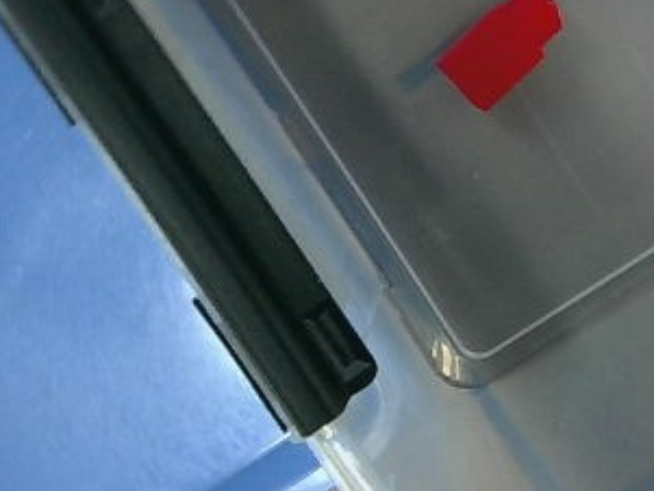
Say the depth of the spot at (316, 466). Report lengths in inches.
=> 19.8 inches
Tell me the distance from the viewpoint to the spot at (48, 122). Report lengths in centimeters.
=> 49.3 centimeters
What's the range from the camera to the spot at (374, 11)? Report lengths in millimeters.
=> 473 millimeters
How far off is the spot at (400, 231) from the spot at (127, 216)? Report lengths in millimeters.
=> 134 millimeters
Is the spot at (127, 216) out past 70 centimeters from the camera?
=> no
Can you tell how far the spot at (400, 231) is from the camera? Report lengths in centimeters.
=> 49.5 centimeters
